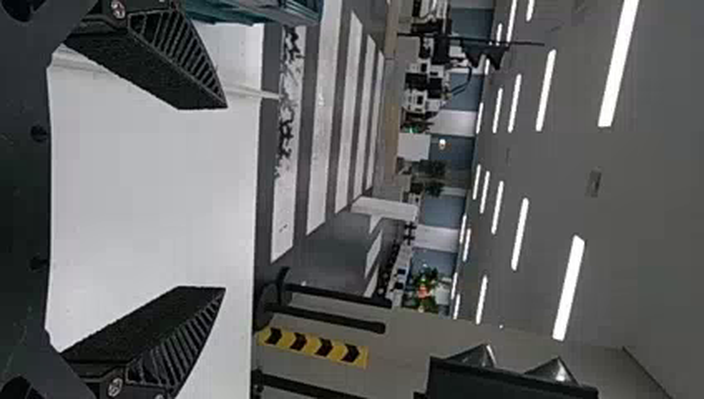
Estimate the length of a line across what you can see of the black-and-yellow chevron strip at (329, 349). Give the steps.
True size ~ 78.2 cm
Endpoints: (260, 334), (368, 358)
Apparent size = sqrt((368 - 260)**2 + (358 - 334)**2) = 111 px
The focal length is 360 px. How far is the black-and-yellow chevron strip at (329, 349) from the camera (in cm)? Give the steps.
Depth = focal length * true size / apparent size = 360 * 78.2 / 111 = 253.6 cm
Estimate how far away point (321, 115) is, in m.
3.294
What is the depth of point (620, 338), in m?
2.814
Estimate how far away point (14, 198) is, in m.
0.120
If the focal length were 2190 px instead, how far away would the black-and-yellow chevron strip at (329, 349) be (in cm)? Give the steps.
Depth = focal length * true size / apparent size = 2190 * 78.2 / 111 = 1542.9 cm
